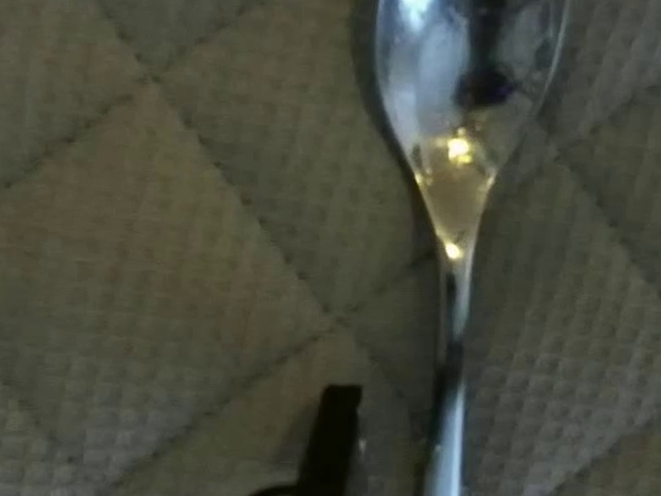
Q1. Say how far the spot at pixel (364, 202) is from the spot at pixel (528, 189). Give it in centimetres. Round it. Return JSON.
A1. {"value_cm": 3}

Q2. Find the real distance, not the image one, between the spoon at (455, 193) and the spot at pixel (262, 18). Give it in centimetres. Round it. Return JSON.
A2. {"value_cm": 5}

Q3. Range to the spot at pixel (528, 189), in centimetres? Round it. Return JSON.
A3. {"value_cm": 16}

